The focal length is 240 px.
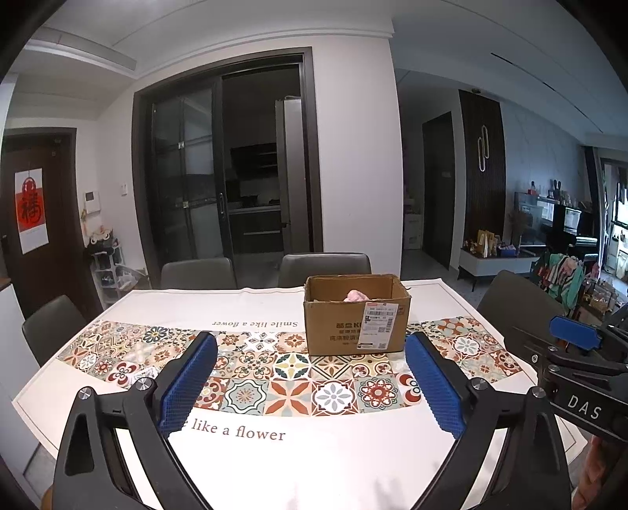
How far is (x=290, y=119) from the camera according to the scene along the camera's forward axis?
5.221 ft

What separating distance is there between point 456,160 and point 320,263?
2539mm

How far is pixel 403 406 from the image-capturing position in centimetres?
38.6

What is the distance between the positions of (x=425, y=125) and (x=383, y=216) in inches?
99.62

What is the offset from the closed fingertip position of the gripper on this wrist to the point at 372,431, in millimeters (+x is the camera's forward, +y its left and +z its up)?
(211, -107, -254)

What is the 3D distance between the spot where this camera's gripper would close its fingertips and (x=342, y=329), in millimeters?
409

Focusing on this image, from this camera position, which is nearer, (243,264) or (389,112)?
(389,112)

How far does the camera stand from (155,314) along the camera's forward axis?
75.9 centimetres

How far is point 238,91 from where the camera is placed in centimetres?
243.3

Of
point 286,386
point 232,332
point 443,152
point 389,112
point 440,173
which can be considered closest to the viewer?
point 286,386

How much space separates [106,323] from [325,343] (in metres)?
0.844

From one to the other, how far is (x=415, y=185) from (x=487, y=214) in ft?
5.021

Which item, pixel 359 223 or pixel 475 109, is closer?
pixel 359 223

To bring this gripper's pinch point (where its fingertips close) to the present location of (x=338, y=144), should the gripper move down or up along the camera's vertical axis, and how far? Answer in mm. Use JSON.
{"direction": "up", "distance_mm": 865}

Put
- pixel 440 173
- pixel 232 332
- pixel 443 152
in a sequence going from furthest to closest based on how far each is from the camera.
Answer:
pixel 440 173
pixel 443 152
pixel 232 332

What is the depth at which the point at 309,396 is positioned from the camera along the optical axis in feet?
1.437

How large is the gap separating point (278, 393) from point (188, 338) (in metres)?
0.350

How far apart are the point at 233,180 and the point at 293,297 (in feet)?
11.456

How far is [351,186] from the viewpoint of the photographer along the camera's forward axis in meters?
1.577

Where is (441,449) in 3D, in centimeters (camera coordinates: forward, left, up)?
(27.4, -22.0, -30.8)

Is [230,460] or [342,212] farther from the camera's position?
[342,212]

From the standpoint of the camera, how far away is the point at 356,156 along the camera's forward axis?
4.934 feet

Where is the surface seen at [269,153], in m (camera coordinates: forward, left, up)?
(3.427, 0.649, 1.757)

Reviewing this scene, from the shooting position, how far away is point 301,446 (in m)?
0.325

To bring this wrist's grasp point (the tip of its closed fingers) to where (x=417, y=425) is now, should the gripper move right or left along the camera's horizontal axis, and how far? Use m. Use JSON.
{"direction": "right", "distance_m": 0.192}

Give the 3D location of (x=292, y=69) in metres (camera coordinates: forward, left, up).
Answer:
(1.459, 0.153, 1.589)

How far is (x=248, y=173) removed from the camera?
3.657 metres
